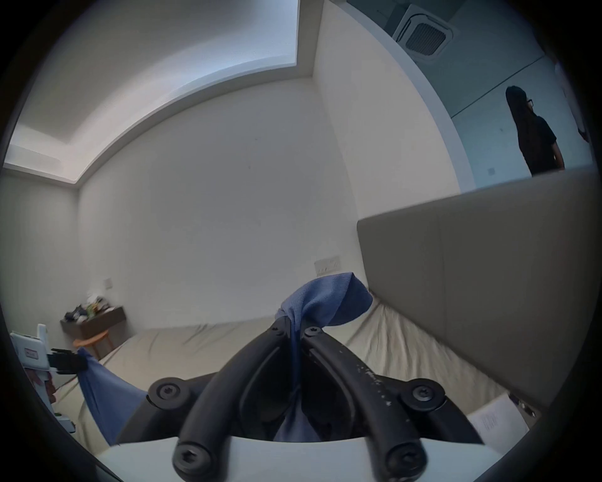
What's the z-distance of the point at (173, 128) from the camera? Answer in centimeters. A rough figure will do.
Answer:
111 centimeters
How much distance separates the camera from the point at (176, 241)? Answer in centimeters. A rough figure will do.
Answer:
113 centimeters
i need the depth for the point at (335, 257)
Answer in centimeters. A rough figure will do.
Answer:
119 centimeters
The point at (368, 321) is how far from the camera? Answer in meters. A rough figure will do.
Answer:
0.80 meters
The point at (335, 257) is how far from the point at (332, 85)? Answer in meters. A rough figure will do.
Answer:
1.21 meters
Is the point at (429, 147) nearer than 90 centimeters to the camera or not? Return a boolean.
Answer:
true
